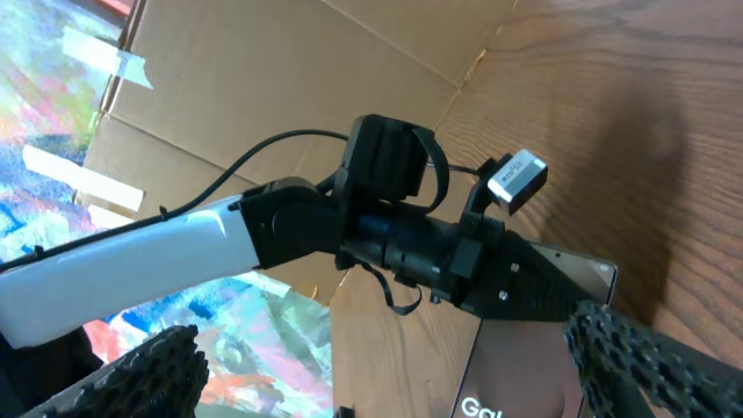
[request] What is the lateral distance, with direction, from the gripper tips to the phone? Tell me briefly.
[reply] 10.7 cm to the right, roughly.
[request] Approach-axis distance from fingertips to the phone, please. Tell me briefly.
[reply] Approx. 12.0 cm.
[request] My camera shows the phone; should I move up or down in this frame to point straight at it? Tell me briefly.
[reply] Down, in the camera frame.
